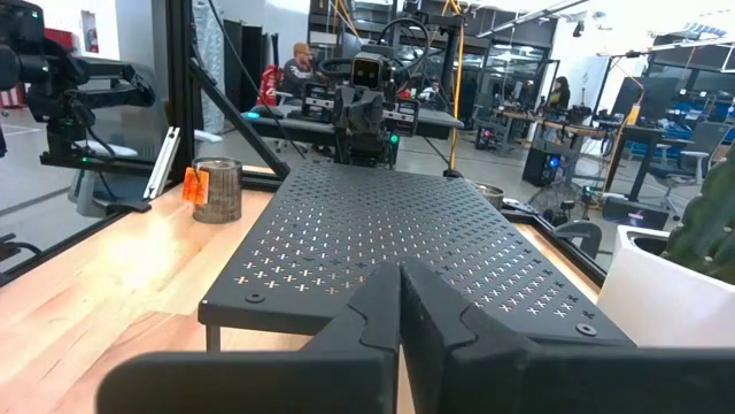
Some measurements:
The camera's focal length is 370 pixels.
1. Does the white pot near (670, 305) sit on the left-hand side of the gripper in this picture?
no
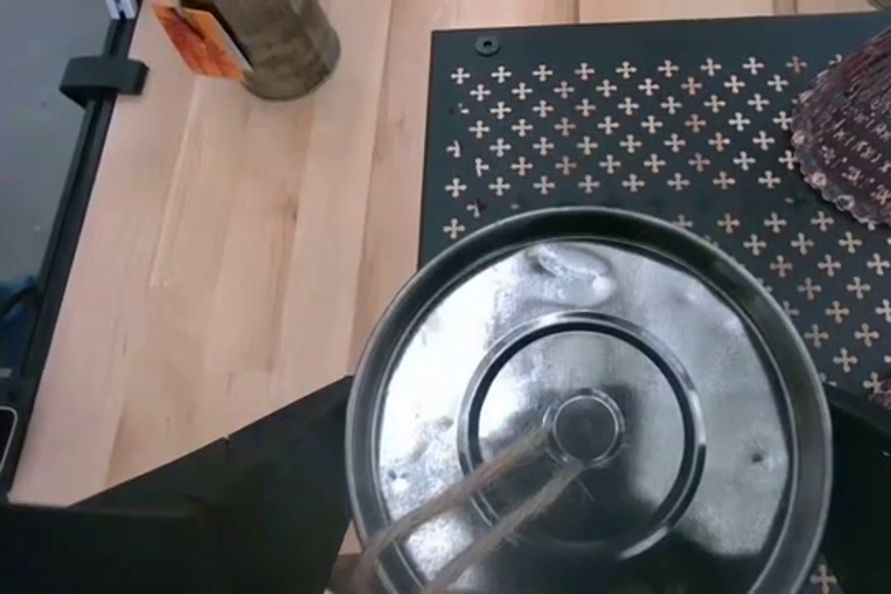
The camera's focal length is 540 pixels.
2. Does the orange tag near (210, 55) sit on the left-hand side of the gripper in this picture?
yes
